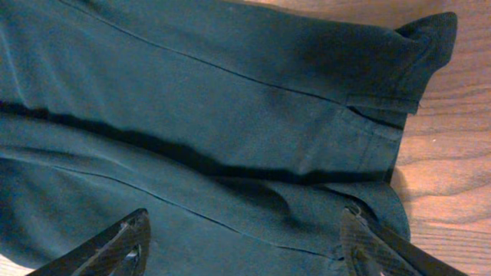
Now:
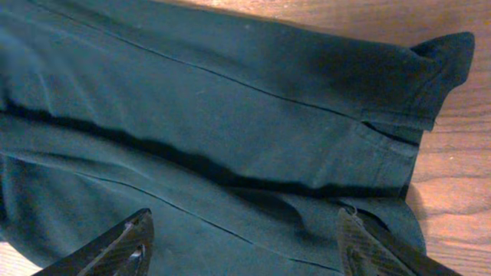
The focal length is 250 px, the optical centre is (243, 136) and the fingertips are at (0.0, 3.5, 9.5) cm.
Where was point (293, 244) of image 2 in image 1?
[280, 232]
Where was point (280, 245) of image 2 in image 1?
[267, 233]
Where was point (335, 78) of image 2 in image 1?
[321, 63]
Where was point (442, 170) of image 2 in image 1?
[425, 152]
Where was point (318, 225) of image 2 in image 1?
[305, 212]
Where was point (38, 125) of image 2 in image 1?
[12, 118]
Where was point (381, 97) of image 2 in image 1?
[366, 80]
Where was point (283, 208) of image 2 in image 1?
[269, 195]
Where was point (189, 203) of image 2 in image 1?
[175, 194]
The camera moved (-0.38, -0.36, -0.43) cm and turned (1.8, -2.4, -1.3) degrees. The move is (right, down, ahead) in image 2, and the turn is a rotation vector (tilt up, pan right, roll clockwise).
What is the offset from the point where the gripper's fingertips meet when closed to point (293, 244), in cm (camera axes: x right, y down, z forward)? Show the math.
Same point in image 1: (280, 232)
Lens distortion: small
With the camera's turn undone = (280, 232) rotated by (-1.8, 2.4, 1.3) degrees = (289, 243)
Disparity in x = 289 − 293 = -4 px, too small to triangulate
Depth ≈ 17.0 cm
Right of the camera = (x − centre x) × depth / focal length = (293 − 243) × 17.0 / 250 = 3.4 cm
Down from the camera = (y − centre y) × depth / focal length = (244 − 136) × 17.0 / 250 = 7.3 cm
From the fingertips = (right, down, depth) − fingertips = (3.4, 7.3, 17.0) − (0.0, 3.5, 9.5) = (3.4, 3.8, 7.5) cm
Is that point where the fingertips would close? no
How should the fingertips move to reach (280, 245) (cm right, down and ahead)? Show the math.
Same point in image 1: (267, 233)
Lens distortion: small
With the camera's turn undone = (267, 233) rotated by (-1.8, 2.4, 1.3) degrees = (276, 243)
Disparity in x = 276 − 280 = -4 px, too small to triangulate
Depth ≈ 17.3 cm
Right of the camera = (x − centre x) × depth / focal length = (280 − 243) × 17.3 / 250 = 2.6 cm
Down from the camera = (y − centre y) × depth / focal length = (245 − 136) × 17.3 / 250 = 7.5 cm
From the fingertips = (right, down, depth) − fingertips = (2.6, 7.5, 17.3) − (0.0, 3.5, 9.5) = (2.6, 4.0, 7.8) cm
Is that point where the fingertips would close? no
